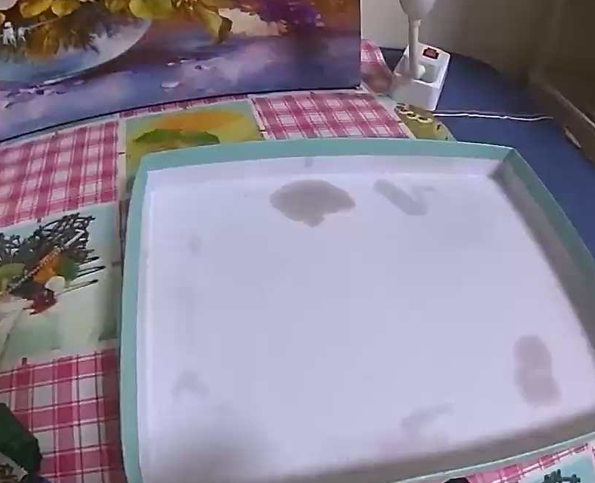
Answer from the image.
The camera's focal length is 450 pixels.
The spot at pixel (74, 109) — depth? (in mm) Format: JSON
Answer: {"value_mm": 377}
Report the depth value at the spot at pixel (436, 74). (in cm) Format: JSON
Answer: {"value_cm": 40.9}
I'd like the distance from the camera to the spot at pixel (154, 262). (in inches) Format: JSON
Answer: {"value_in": 10.2}
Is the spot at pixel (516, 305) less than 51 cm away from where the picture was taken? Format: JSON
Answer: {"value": true}
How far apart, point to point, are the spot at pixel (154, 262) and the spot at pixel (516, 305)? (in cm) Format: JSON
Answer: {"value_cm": 22.5}
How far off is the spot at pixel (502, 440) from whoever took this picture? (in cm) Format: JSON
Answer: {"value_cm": 20.0}
